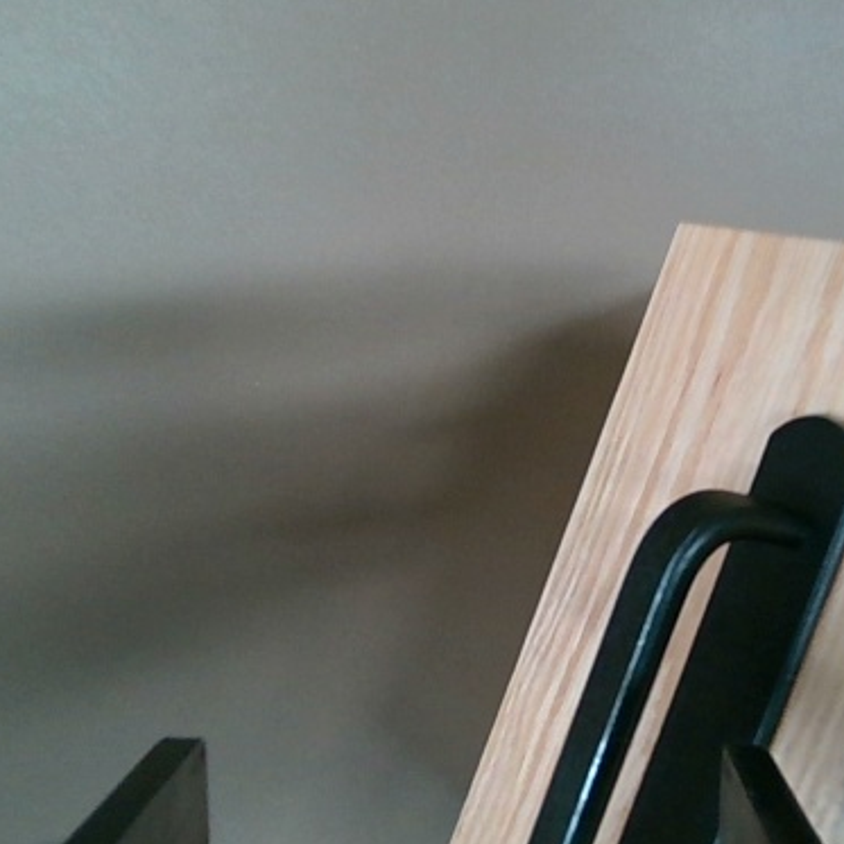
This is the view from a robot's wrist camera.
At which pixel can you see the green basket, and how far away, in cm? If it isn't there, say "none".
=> none
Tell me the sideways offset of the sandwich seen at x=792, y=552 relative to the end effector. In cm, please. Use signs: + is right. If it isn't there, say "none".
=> none
